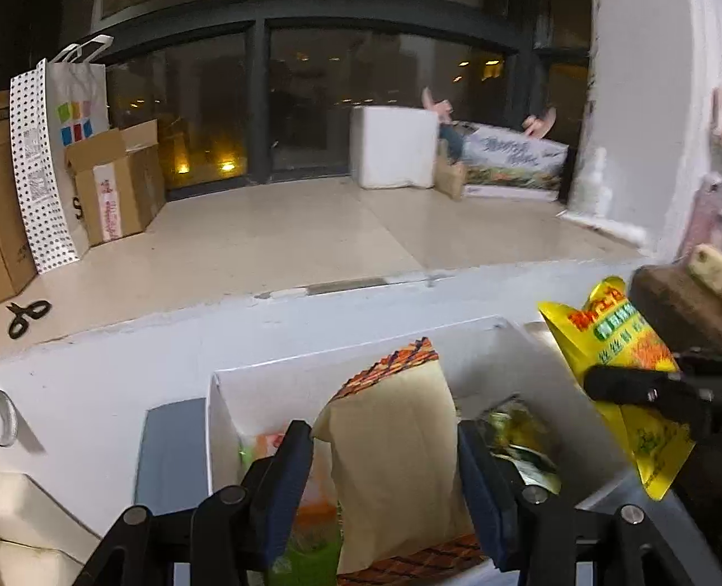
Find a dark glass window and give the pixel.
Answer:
(300, 103)

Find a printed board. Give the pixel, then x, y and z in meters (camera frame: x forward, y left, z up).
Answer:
(512, 162), at (0.672, -0.327, 0.300)

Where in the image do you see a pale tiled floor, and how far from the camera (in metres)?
(289, 232), 0.499 metres

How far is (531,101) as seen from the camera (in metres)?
0.800

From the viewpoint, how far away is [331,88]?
0.738 meters

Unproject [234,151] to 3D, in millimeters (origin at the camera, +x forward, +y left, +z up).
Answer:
(757, 312, 355)

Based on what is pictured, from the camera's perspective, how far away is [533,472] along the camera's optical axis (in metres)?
0.189

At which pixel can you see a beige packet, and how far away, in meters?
(396,455), 0.101 meters

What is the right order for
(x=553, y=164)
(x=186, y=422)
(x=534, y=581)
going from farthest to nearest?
1. (x=553, y=164)
2. (x=186, y=422)
3. (x=534, y=581)

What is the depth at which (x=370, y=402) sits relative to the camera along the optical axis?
0.116 meters

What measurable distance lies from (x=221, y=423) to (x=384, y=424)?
197mm

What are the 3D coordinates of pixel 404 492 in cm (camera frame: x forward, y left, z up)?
(9.5, -1.3, -6.3)

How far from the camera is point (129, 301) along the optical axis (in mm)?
346

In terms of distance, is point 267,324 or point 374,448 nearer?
point 374,448

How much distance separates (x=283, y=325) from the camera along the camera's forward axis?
0.370 m

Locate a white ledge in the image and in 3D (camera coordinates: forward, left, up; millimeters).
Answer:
(127, 354), at (323, 268, -59)

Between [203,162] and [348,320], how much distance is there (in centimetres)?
63.0

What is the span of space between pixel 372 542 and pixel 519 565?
0.174ft

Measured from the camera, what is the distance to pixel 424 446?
10.1cm

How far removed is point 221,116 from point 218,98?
48 millimetres

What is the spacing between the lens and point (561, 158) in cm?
69.5
